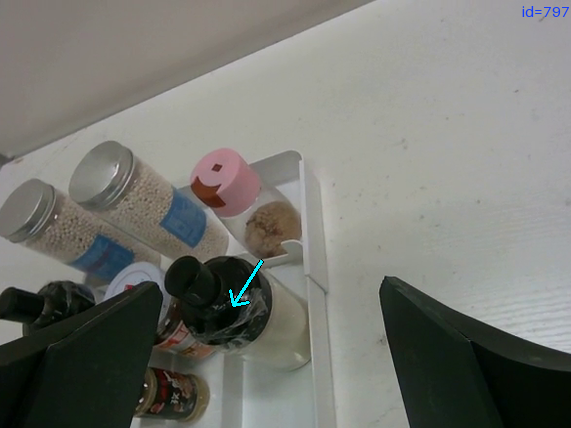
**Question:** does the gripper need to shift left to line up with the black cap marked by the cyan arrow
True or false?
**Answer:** True

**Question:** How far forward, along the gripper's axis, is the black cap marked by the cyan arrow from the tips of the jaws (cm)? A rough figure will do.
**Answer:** 3 cm

